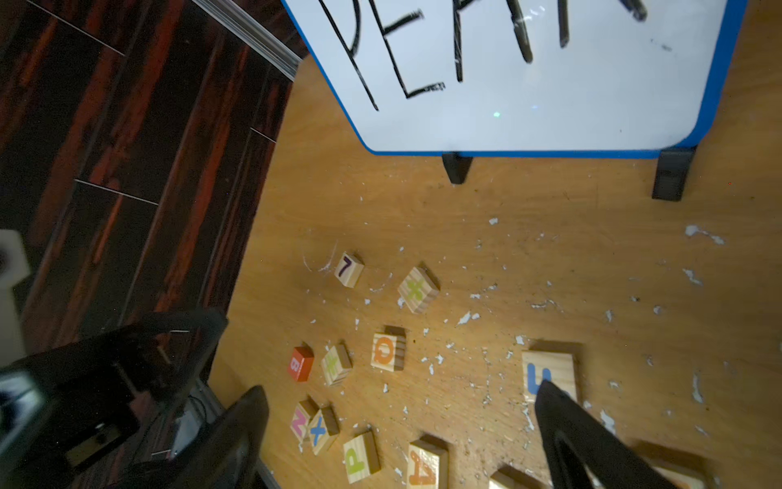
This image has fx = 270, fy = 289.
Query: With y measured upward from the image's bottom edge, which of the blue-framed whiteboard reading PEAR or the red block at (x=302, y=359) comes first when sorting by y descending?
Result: the blue-framed whiteboard reading PEAR
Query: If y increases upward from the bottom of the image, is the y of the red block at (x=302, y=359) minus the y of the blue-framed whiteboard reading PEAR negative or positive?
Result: negative
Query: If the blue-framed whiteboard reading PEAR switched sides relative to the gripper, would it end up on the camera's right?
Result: no
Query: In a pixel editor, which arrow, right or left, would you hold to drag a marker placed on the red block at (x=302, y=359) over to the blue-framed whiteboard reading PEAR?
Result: right
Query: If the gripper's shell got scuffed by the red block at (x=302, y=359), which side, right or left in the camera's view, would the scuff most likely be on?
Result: left
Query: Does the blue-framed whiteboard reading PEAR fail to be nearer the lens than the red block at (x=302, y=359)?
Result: no
